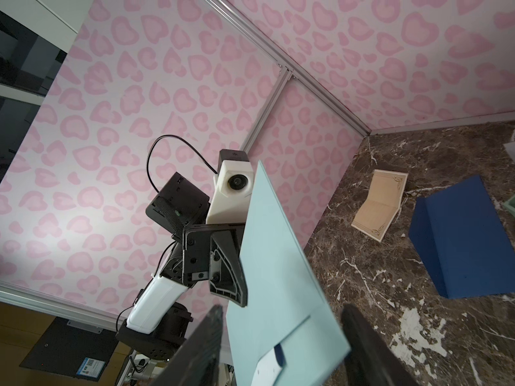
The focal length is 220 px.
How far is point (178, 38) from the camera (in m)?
0.679
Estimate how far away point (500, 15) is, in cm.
34.0
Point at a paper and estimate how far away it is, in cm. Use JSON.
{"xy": [379, 209], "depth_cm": 62.9}
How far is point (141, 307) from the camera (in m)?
0.379
